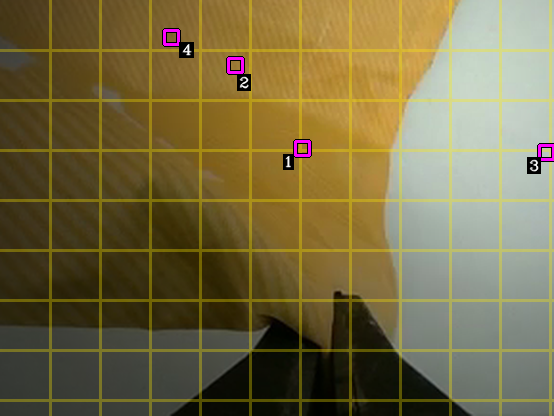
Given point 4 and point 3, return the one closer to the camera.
point 4
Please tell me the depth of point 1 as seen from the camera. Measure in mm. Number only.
228
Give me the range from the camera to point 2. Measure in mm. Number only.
214
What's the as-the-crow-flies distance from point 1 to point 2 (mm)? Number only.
32
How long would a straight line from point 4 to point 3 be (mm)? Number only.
166
